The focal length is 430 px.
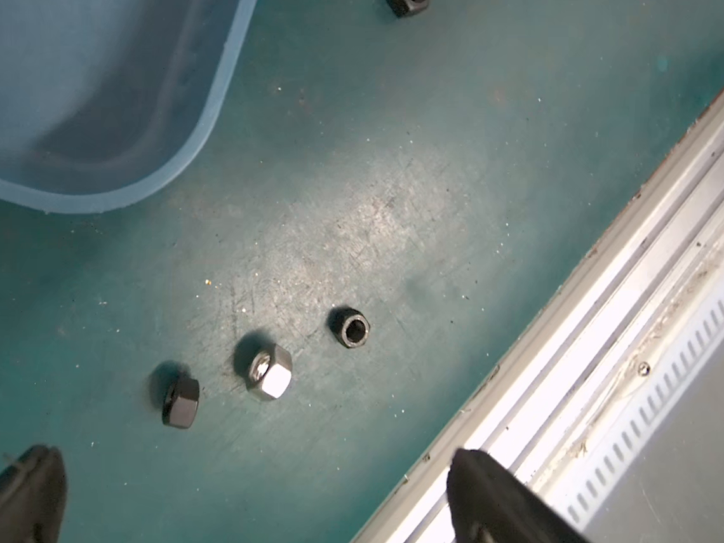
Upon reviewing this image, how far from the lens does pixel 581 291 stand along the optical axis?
13.50 inches

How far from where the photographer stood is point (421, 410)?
28.6 centimetres

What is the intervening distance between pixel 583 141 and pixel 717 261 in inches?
6.58

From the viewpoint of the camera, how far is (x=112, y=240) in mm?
177

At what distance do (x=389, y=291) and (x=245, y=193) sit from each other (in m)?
0.102

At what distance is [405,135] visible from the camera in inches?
9.92

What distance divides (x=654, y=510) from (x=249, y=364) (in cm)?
35.9

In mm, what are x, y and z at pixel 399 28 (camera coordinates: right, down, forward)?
(19, -127, 240)

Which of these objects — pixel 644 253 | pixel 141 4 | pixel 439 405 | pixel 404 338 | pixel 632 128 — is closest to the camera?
pixel 141 4

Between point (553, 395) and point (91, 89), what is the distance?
0.338m

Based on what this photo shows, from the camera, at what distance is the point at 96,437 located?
0.611 feet

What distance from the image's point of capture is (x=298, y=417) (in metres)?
0.242

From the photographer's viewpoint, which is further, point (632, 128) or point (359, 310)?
point (632, 128)

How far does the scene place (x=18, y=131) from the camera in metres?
0.149

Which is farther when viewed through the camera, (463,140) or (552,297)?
(552,297)

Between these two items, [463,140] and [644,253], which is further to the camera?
[644,253]

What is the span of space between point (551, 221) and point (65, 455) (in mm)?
314

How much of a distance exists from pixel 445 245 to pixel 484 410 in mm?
108

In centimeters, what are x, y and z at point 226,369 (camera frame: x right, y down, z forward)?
(-7.1, 4.8, 21.6)

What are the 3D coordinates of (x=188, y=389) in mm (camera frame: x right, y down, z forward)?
(-82, 52, 192)

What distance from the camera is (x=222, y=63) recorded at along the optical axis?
0.444ft

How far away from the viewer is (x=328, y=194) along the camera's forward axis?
0.232 m

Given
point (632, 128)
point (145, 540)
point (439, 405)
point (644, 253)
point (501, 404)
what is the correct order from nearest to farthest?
point (145, 540), point (439, 405), point (501, 404), point (632, 128), point (644, 253)
